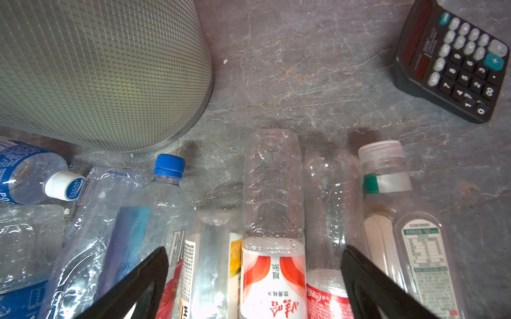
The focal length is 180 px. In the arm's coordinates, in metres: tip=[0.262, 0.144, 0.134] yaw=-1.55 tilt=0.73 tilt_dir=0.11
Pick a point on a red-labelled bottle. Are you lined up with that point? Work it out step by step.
Red-labelled bottle: pixel (329, 301)
Where the gripper would land, going straight down: (259, 237)
Error right in the picture ≈ 0.058 m
Error up in the picture ≈ -0.046 m
Picture right, in the arm's axes = (cos(yaw), sin(yaw)) = (cos(-1.55), sin(-1.55)) = (0.021, -1.000)
Picture up, in the arm's axes = (-sin(yaw), cos(yaw)) = (1.000, 0.021)
Move = error right × picture right + error up × picture up = 0.058 × (0.021, -1.000) + (-0.046) × (1.000, 0.021) = (-0.045, -0.059) m
Target = tip + move = (0.262, 0.144) + (-0.045, -0.059) = (0.217, 0.085) m
Distance to move = √((-0.045)² + (-0.059)²) = 0.074 m
Lined up (within 0.02 m)? 0.074 ≥ 0.02, so no
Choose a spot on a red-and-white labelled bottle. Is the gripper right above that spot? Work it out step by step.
Red-and-white labelled bottle: pixel (272, 275)
Where the gripper would land, going straight down: (259, 237)
Error right in the picture ≈ 0.010 m
Error up in the picture ≈ -0.027 m
Picture right, in the arm's axes = (cos(yaw), sin(yaw)) = (cos(-1.55), sin(-1.55)) = (0.021, -1.000)
Picture up, in the arm's axes = (-sin(yaw), cos(yaw)) = (1.000, 0.021)
Move = error right × picture right + error up × picture up = 0.010 × (0.021, -1.000) + (-0.027) × (1.000, 0.021) = (-0.027, -0.011) m
Target = tip + move = (0.262, 0.144) + (-0.027, -0.011) = (0.235, 0.133) m
Distance to move = √((-0.027)² + (-0.011)²) = 0.029 m
Lined up (within 0.02 m)? 0.029 ≥ 0.02, so no
